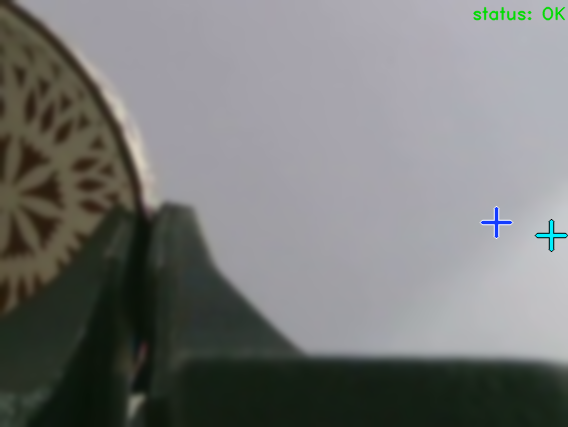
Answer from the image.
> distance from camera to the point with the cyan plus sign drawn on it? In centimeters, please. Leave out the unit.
81.2
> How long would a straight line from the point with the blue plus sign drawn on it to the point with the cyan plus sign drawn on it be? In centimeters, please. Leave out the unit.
6.6
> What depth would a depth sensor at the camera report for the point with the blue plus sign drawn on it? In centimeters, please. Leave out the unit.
79.0
